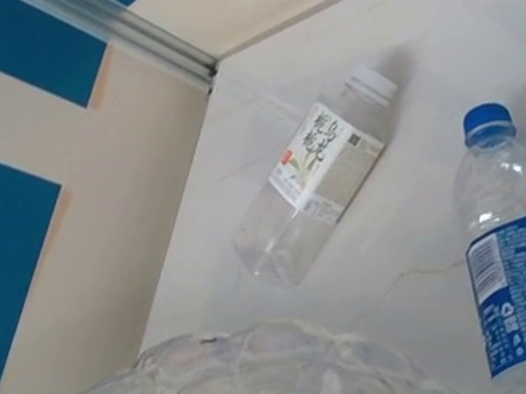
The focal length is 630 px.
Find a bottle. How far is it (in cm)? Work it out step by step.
Pixel: (335, 148)
Endpoints: (256, 276), (379, 75)
Span in pixels = sqrt((379 - 256)^2 + (276 - 75)^2) = 236 px
True span ≈ 20.0 cm
Depth = focal length * true span / span in pixels = 630 * 20.0 / 236 = 53.4 cm
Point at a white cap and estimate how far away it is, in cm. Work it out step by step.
Pixel: (368, 80)
Endpoints: (353, 73), (392, 96)
Span in pixels = sqrt((392 - 353)^2 + (96 - 73)^2) = 45 px
True span ≈ 3.7 cm
Depth = focal length * true span / span in pixels = 630 * 3.7 / 45 = 51.8 cm
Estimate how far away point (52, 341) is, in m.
0.774
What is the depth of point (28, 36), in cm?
78.2
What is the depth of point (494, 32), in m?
0.467
